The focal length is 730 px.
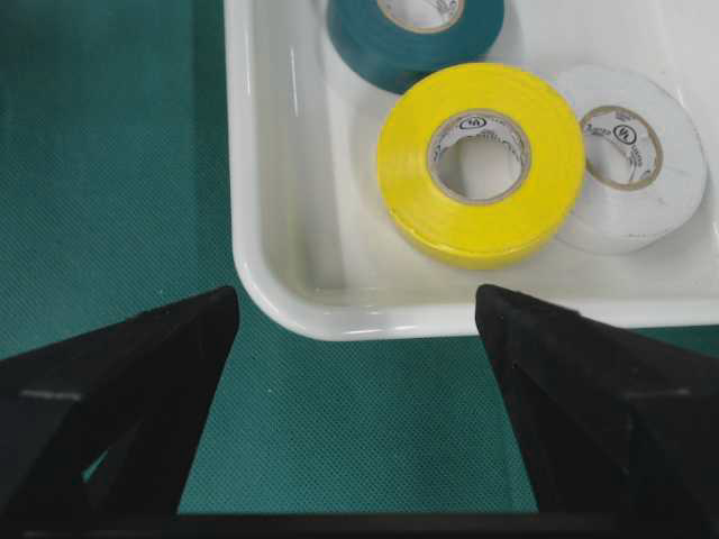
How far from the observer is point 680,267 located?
30.3cm

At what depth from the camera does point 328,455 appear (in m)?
0.256

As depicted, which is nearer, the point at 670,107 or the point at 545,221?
the point at 545,221

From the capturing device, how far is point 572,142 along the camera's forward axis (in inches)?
10.84

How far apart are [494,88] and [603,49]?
8.5cm

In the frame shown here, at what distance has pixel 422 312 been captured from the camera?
9.51 inches

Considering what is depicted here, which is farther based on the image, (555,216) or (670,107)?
(670,107)

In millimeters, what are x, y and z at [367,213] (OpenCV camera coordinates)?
(6, -25, 288)

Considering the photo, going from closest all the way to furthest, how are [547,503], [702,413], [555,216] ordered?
[702,413] → [547,503] → [555,216]

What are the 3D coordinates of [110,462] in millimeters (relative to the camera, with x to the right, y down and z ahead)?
(-40, 31, 122)

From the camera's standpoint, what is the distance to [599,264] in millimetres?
298

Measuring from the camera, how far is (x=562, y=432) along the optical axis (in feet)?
0.407

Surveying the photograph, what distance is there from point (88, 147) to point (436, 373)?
16.0 cm

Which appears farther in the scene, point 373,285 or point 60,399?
point 373,285

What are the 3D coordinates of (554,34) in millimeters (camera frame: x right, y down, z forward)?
(92, -110, 331)

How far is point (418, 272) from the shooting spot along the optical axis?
28.2cm

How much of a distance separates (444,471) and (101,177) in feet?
0.554

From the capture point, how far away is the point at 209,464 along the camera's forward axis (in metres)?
0.250

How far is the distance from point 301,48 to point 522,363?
22.2cm

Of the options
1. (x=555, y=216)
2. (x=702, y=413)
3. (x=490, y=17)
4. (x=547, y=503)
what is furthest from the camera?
(x=490, y=17)

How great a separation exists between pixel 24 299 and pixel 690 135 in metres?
0.271

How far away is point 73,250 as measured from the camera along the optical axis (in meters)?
0.270

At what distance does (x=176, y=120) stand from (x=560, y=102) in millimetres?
150
